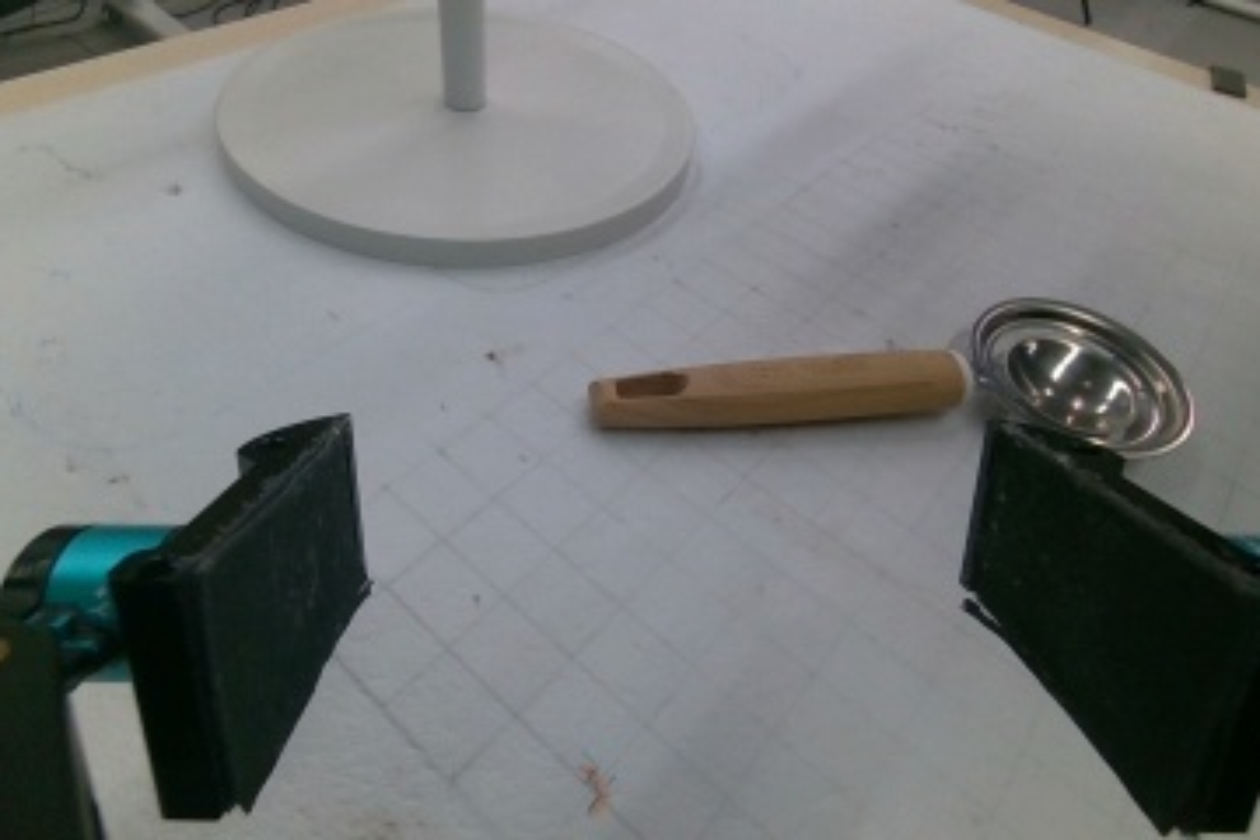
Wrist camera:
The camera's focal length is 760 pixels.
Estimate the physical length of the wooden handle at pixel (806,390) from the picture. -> 120 mm
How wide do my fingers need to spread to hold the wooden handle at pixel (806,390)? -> 19 mm
